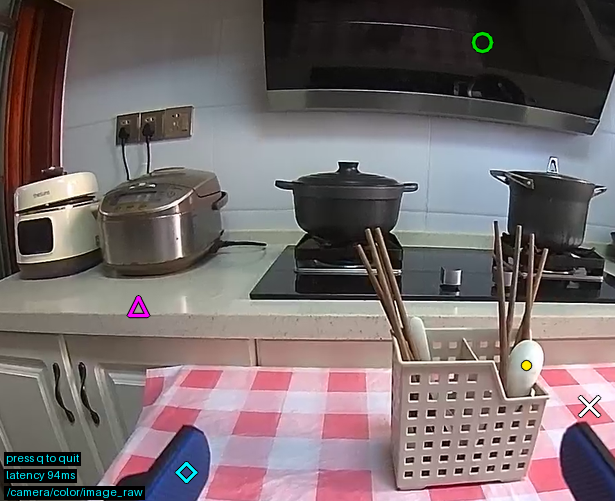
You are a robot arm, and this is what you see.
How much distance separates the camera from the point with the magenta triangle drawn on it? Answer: 68.2 cm, roughly.
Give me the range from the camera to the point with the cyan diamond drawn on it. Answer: About 9.8 cm from the camera.
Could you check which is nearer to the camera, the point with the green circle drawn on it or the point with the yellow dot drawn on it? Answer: The point with the yellow dot drawn on it.
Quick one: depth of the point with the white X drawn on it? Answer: Depth: 46.8 cm.
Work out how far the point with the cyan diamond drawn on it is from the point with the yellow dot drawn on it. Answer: About 35.9 cm apart.
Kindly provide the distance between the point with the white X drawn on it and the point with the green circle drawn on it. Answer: They're about 83.6 cm apart.
